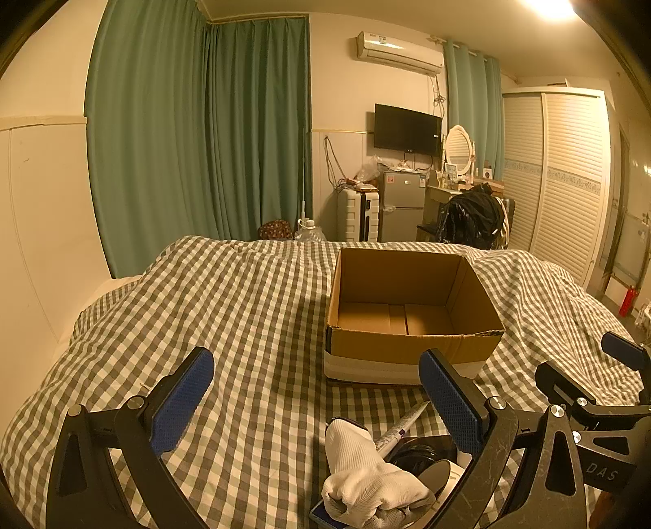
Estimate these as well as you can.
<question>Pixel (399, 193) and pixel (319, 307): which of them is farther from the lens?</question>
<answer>pixel (399, 193)</answer>
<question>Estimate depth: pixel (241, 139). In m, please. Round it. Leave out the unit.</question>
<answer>1.9</answer>
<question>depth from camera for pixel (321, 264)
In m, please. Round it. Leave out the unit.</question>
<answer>0.5</answer>
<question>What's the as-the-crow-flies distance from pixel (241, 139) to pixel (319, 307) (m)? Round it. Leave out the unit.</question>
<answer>2.1</answer>
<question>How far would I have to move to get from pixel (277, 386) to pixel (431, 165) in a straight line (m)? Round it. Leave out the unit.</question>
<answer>2.5</answer>
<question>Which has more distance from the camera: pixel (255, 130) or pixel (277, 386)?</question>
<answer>pixel (255, 130)</answer>
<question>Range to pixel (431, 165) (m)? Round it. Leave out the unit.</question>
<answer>2.1</answer>
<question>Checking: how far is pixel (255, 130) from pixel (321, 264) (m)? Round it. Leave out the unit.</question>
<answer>2.0</answer>
